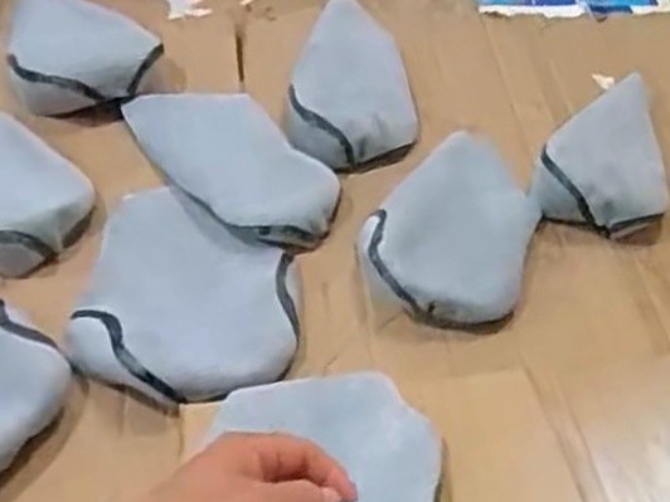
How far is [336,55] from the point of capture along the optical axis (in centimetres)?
111.9

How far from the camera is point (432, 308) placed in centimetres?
87.1

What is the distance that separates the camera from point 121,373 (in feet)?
2.678

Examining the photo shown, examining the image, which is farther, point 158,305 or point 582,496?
point 158,305

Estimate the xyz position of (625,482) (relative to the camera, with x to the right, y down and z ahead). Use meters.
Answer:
(0.224, 0.180, 0.665)

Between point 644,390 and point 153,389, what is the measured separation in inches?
16.49

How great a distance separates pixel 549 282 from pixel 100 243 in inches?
18.69

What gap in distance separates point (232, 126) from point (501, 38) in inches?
17.94

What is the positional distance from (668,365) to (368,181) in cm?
42.4

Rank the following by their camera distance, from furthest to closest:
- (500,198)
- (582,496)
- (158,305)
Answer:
(500,198), (158,305), (582,496)

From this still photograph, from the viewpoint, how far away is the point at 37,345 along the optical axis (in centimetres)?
84.6

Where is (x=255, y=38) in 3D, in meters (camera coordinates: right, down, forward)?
(-0.106, -0.289, 1.223)

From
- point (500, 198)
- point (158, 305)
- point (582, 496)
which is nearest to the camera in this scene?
point (582, 496)

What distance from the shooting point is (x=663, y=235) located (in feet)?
3.228

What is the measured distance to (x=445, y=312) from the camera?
873 mm

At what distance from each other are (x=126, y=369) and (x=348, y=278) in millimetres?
253

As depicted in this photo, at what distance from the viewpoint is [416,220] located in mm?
930

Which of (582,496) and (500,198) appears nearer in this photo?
(582,496)

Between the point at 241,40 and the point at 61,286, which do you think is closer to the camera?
the point at 61,286

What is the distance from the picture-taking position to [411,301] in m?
0.865

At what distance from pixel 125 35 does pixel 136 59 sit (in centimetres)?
4.8

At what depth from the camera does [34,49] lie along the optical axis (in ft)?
3.571

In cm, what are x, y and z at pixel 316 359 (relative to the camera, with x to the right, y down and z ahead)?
(-1.6, 10.3, 85.3)
